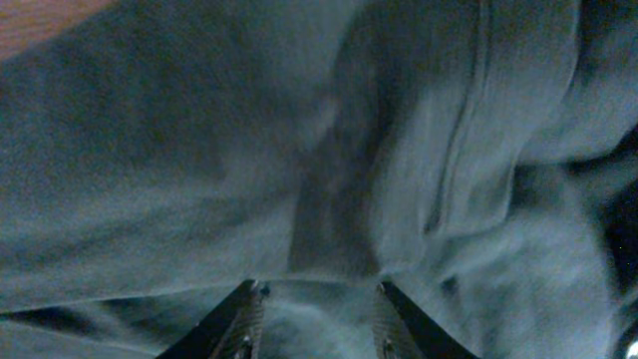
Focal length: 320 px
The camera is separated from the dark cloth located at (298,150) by 13.5 cm.
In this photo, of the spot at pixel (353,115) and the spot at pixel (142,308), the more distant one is the spot at pixel (142,308).
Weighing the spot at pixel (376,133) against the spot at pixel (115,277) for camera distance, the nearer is the spot at pixel (376,133).
